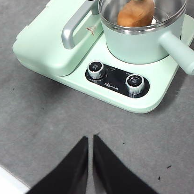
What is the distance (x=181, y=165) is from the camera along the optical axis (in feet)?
1.200

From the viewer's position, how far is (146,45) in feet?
1.234

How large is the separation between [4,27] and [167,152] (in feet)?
1.991

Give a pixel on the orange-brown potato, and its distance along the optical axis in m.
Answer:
(137, 13), 0.382 m

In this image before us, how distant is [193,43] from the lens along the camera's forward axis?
493mm

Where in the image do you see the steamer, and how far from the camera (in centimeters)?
(138,46), 37.9 centimeters

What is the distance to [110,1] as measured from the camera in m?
0.402

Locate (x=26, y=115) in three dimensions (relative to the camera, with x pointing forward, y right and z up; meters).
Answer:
(0.479, -0.160, -0.042)

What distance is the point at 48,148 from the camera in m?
0.428

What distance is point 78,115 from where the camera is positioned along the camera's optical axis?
453mm

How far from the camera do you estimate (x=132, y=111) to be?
1.287 feet

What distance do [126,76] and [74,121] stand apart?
144 millimetres

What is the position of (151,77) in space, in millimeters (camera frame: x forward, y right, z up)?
(402, 103, 37)

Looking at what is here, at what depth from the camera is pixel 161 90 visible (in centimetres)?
38.5

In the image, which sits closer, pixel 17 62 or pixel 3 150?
pixel 3 150

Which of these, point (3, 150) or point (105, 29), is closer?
point (105, 29)

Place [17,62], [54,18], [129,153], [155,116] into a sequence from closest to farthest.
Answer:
[129,153], [155,116], [54,18], [17,62]

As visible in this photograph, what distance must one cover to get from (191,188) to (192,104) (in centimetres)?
15.2

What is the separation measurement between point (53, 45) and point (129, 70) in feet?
0.561
